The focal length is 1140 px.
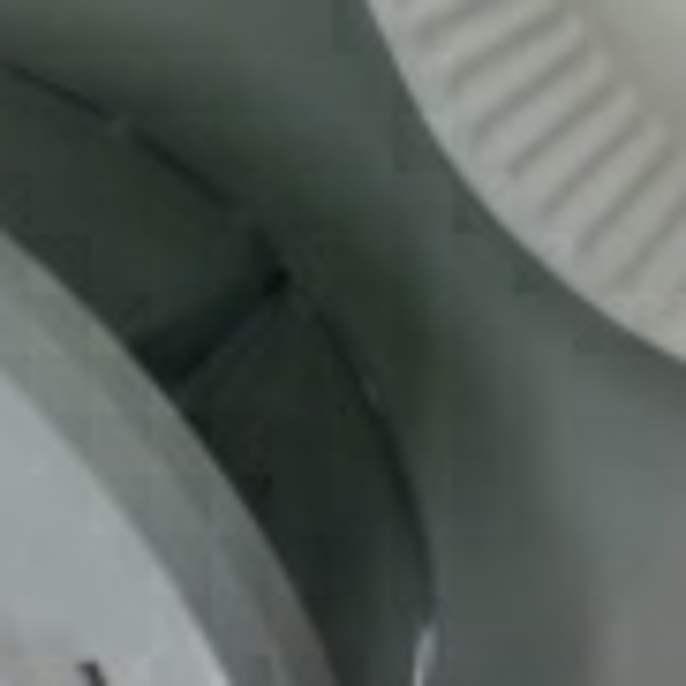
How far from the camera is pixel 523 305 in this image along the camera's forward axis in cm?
22.6

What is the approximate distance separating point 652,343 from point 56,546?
0.382 feet

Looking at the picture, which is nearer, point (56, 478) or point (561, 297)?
point (56, 478)

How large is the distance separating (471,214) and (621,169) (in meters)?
0.035

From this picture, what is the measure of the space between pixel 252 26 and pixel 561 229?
0.076 m

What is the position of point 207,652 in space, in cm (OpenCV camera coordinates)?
(-1.9, 4.3, 15.5)

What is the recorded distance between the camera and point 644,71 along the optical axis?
19.8 centimetres

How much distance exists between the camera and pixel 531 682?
251mm

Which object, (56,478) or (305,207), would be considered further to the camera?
(305,207)

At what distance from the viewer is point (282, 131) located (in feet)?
0.764

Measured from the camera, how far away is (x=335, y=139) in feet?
0.753

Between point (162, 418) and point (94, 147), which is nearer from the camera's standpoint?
point (162, 418)

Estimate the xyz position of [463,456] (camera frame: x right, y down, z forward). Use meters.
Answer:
(0.026, 0.024, 0.240)

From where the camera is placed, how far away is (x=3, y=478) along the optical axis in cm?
17.1

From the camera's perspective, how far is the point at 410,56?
0.198 metres

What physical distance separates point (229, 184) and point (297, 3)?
0.038m

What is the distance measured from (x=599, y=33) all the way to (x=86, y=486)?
114 mm

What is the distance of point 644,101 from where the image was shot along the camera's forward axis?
0.649ft

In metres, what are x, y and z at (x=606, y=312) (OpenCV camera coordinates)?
(0.046, -0.005, 0.201)

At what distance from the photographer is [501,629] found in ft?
0.820

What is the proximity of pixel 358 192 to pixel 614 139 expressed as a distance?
0.178 feet
